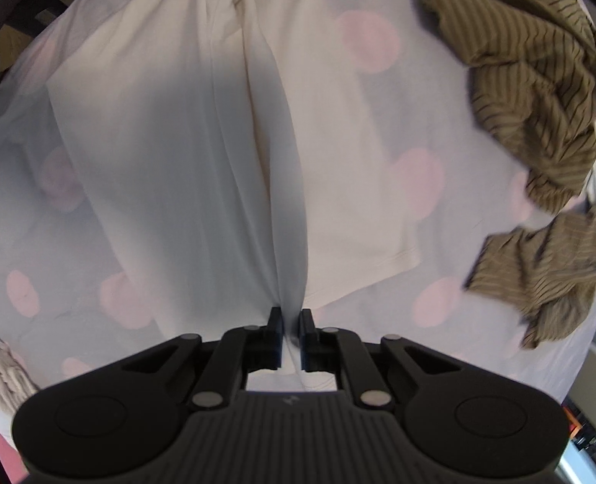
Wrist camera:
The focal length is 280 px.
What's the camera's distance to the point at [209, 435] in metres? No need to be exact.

0.04 m from the camera.

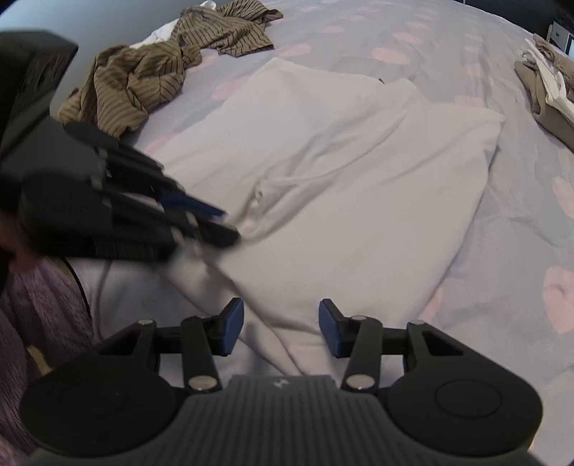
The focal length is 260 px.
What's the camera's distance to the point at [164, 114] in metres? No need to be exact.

0.36 m from the camera.

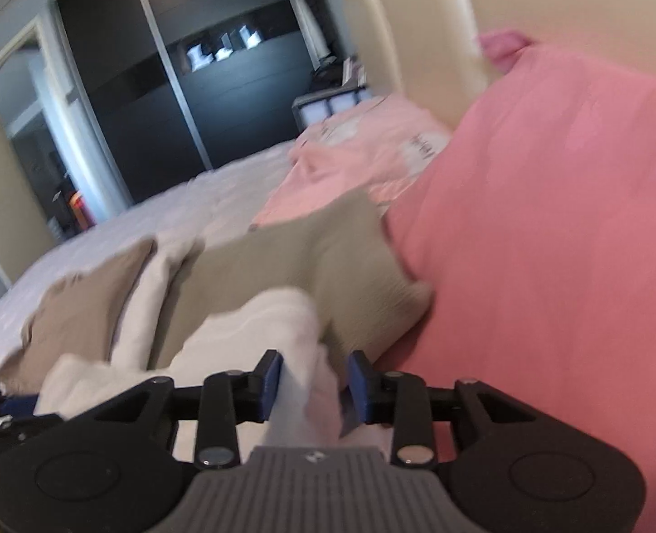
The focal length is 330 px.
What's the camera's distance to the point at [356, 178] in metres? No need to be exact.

0.56 m from the camera.

